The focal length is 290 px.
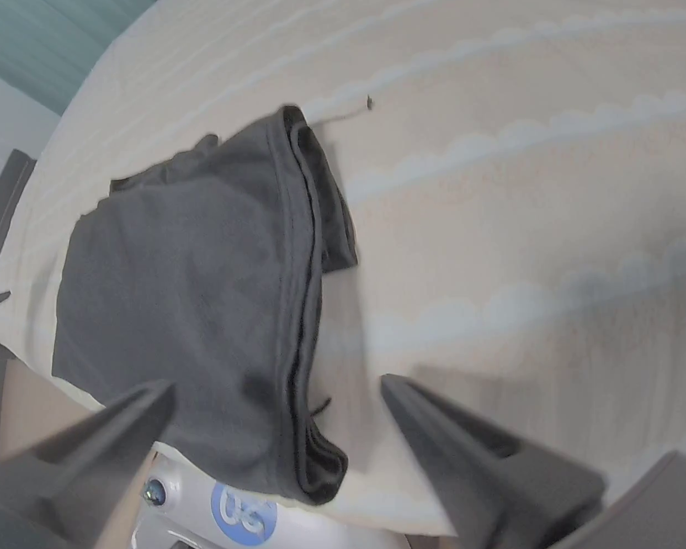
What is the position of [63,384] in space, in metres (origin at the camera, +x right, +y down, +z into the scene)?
(-0.298, 0.137, 0.213)

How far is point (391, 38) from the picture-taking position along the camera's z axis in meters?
0.17

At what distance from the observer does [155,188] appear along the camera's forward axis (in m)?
0.19

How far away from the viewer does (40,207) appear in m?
0.42

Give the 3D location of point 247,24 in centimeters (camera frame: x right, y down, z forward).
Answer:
(-10.2, -30.9, 26.1)

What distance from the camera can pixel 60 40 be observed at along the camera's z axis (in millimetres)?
850

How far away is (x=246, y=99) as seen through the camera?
0.692ft

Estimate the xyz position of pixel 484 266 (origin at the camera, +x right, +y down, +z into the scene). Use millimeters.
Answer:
(60, -2, 121)

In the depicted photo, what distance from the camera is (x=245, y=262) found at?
15.2 centimetres

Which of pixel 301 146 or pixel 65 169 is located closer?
pixel 301 146

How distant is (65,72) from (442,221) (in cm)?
258.4

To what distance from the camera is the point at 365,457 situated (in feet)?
0.38

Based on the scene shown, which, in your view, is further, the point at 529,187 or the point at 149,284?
the point at 149,284

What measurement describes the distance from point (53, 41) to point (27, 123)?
31.01 inches

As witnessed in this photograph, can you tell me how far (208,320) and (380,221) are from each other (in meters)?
0.11

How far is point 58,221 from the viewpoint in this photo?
328mm

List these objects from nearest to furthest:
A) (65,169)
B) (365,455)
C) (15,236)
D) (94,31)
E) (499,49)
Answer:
(365,455) → (499,49) → (65,169) → (15,236) → (94,31)

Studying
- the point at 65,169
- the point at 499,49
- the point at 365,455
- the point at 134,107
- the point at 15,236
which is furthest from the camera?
the point at 15,236

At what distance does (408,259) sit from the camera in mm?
133

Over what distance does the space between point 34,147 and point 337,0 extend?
2685mm

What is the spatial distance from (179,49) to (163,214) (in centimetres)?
38.1

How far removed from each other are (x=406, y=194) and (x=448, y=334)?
0.225 ft
